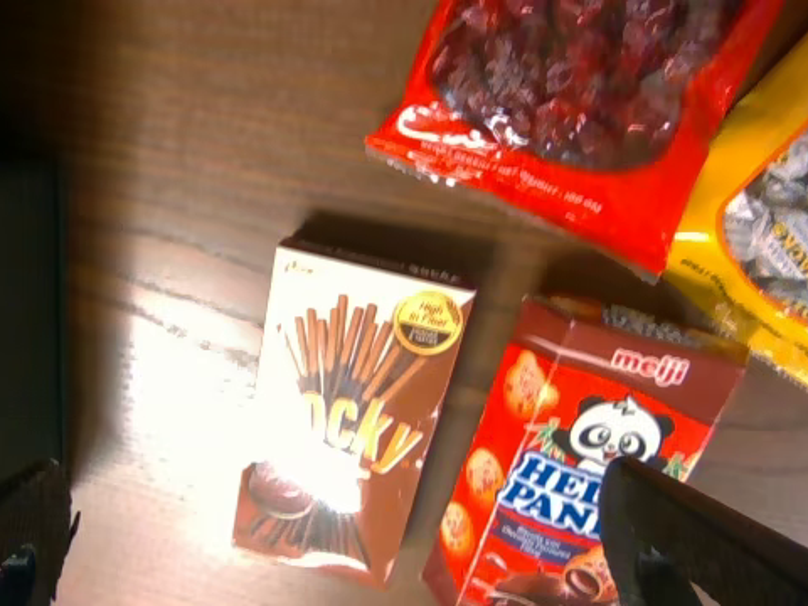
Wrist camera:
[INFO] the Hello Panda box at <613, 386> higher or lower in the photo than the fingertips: higher
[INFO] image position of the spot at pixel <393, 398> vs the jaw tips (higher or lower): higher
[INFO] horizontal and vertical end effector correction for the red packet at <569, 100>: right: 7.6 cm, then up: 5.7 cm
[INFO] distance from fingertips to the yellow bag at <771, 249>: 17.7 cm
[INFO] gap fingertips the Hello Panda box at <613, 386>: 13.4 cm
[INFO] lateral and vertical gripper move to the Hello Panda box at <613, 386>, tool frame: right: 9.8 cm, then down: 3.3 cm
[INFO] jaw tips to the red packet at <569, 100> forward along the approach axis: 11.1 cm
